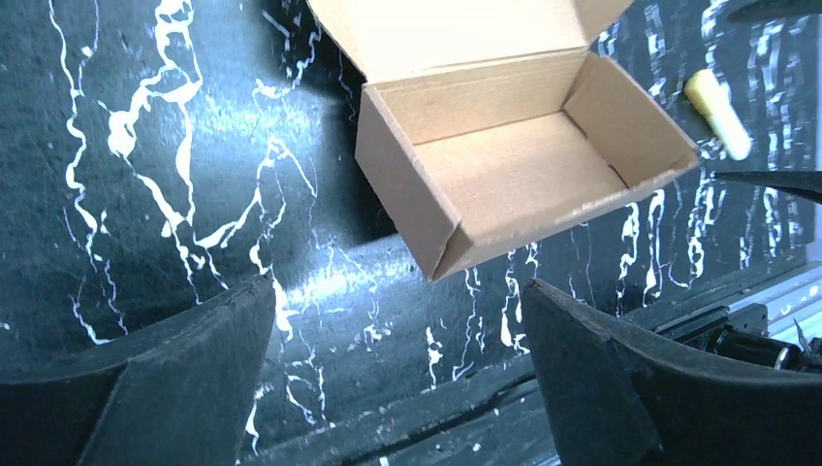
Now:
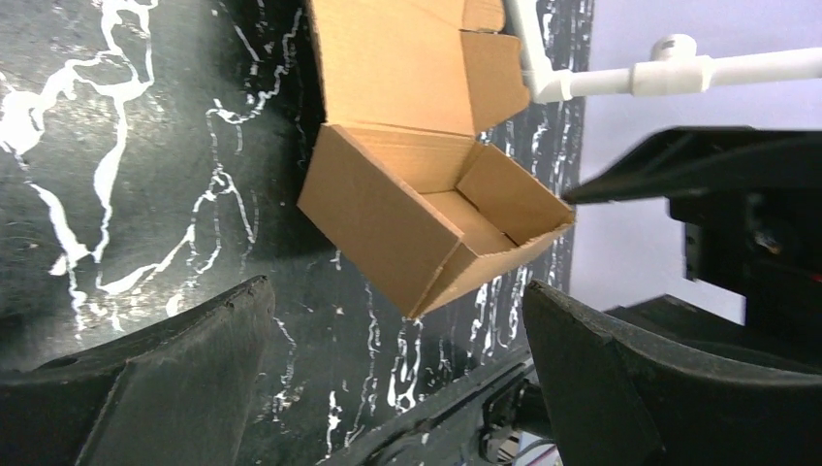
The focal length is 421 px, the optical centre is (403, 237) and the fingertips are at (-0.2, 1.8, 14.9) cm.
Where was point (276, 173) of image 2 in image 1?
[329, 132]
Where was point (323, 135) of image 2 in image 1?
[363, 95]
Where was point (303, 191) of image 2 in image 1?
[357, 145]
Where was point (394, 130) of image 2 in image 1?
[457, 69]
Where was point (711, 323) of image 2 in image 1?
out of view
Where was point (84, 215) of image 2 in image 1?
[175, 191]
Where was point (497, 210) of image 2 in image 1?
[606, 138]
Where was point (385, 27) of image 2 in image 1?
out of view
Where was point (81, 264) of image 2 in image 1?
[180, 227]
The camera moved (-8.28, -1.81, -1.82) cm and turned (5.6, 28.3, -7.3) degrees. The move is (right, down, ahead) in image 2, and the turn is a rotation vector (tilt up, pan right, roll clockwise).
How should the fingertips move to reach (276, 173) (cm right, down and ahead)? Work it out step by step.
In image 1: (329, 132)
Lens distortion: small
Without the rotation = (329, 132) rotated by (-5.6, -28.3, 7.3) degrees = (93, 130)
Shift in x = 93 - 276 = -183 px
Pixels from centre = 93 - 403 = -310 px
Depth = (focal length * move right - pixels from centre * move ahead) / shift = (421 * (-8.28) - (-310) * (-1.82)) / (-183) = (-3485.88 - 564.2) / (-183) = -4050.08 / (-183) = 22.1 cm
Right of the camera = (x - centre x) * depth / focal length = (276 - 403) * 22.1 / 421 = -6.7 cm
Down from the camera = (y - centre y) * depth / focal length = (173 - 237) * 22.1 / 421 = -3.4 cm
Offset = (right, down, depth) - fingertips = (-6.7, -3.4, 22.1) - (-0.2, 1.8, 14.9) = (-6.5, -5.2, 7.2) cm
Between the fingers? no
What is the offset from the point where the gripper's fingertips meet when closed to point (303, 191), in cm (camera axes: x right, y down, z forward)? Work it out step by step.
In image 1: (357, 145)
Lens distortion: small
Without the rotation = (357, 145) rotated by (-5.6, -28.3, 7.3) degrees = (130, 154)
Shift in x = 130 - 303 = -173 px
Pixels from centre = 130 - 403 = -273 px
Depth = (focal length * move right - pixels from centre * move ahead) / shift = (421 * (-8.28) - (-273) * (-1.82)) / (-173) = (-3485.88 - 496.86) / (-173) = -3982.74 / (-173) = 23.0 cm
Right of the camera = (x - centre x) * depth / focal length = (303 - 403) * 23.0 / 421 = -5.5 cm
Down from the camera = (y - centre y) * depth / focal length = (191 - 237) * 23.0 / 421 = -2.5 cm
Offset = (right, down, depth) - fingertips = (-5.5, -2.5, 23.0) - (-0.2, 1.8, 14.9) = (-5.3, -4.3, 8.1) cm
Between the fingers? no
